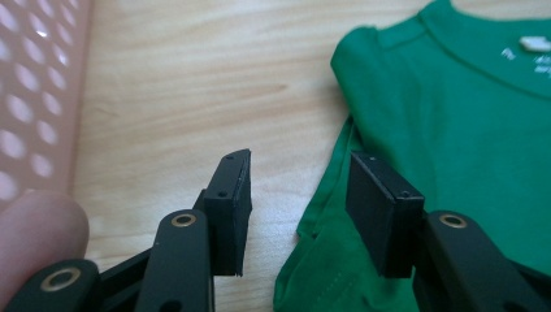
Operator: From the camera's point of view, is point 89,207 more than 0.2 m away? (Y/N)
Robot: N
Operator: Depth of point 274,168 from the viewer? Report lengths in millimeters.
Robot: Around 135 mm.
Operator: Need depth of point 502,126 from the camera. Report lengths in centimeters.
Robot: Depth: 14.5 cm.
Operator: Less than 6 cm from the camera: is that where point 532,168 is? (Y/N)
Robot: N
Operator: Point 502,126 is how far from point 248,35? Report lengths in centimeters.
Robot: That's roughly 15.2 cm.
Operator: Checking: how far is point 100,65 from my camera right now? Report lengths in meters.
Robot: Point 100,65 sits about 0.162 m away.
